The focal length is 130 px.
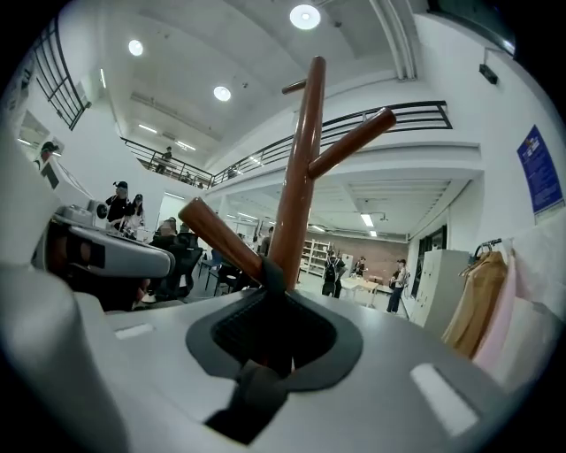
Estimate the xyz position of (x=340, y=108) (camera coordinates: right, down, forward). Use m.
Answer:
(1.211, -2.420, 2.141)

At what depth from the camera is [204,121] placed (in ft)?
15.12

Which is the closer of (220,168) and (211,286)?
(211,286)

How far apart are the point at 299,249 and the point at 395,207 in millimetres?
3706

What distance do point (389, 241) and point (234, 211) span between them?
6812 mm

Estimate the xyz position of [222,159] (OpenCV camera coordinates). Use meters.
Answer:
(-3.268, -3.547, 6.576)

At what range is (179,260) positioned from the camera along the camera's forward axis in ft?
4.35

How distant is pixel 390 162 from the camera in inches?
48.15

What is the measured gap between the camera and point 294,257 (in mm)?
117

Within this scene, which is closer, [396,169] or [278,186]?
[396,169]

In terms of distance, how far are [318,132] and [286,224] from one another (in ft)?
0.37

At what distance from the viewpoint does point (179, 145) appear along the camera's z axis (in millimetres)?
6223

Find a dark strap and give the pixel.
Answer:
(266, 372)

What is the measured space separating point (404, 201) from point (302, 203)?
3.39 m

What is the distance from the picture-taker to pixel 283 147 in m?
2.93

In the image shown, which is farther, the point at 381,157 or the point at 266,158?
the point at 266,158

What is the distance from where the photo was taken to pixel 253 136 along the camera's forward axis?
4542 millimetres

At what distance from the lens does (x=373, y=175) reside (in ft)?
4.78
